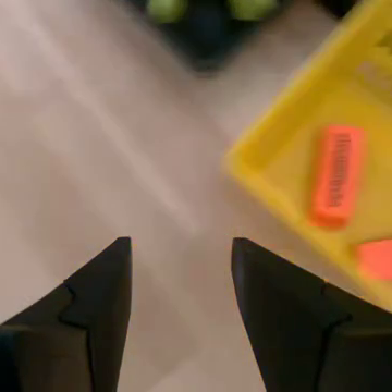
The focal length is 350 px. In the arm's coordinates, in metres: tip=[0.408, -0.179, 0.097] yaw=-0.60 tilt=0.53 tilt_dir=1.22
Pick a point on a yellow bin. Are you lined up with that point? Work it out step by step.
Yellow bin: at (269, 163)
Spot straight below the gripper: (196, 250)
Gap right in the image ≈ 0.044 m
Gap up in the image ≈ 0.051 m
Image right, in the arm's axes = (cos(yaw), sin(yaw)) = (cos(-0.60), sin(-0.60)) = (0.825, -0.565)
Image up, in the arm's axes = (-sin(yaw), cos(yaw)) = (0.565, 0.825)
Move = gap right × image right + gap up × image up = 0.044 × (0.825, -0.565) + 0.051 × (0.565, 0.825) = (0.065, 0.017) m
Target = tip + move = (0.408, -0.179) + (0.065, 0.017) = (0.473, -0.162) m
Distance to move = √(0.065² + 0.017²) = 0.067 m
Lined up (within 0.02 m)? 0.067 ≥ 0.02, so no
